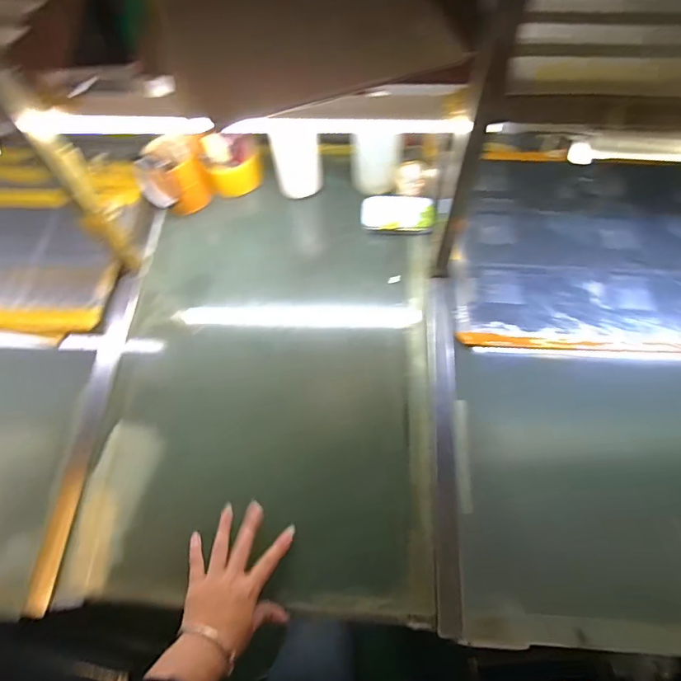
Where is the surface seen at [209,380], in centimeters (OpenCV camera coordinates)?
(-20.3, 6.2, 71.8)

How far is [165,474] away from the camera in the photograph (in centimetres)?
66.1

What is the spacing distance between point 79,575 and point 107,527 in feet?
0.198

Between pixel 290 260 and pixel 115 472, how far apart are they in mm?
480

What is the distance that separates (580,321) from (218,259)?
62.2cm

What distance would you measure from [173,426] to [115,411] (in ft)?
0.270

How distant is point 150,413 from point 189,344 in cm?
11.8

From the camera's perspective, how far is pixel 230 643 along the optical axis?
46.8cm

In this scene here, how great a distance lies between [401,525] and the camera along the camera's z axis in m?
0.605

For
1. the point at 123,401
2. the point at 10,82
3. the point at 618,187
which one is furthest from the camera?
the point at 618,187

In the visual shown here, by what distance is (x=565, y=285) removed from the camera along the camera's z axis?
0.749 m

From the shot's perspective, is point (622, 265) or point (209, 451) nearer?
point (209, 451)

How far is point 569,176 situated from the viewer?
2.514 feet

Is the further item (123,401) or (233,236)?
(233,236)

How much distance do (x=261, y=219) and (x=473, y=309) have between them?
418 millimetres

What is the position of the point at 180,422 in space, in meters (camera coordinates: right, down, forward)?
(-0.239, 0.122, 0.687)

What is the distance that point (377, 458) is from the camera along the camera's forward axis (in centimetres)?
65.8

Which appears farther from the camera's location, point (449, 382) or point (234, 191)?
point (234, 191)

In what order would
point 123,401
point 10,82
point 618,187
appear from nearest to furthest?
point 10,82, point 123,401, point 618,187

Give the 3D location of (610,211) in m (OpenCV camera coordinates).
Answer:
(0.448, -0.214, 0.765)

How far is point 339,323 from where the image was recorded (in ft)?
2.356

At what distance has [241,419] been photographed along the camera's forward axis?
71.3 centimetres

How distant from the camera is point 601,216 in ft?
2.532
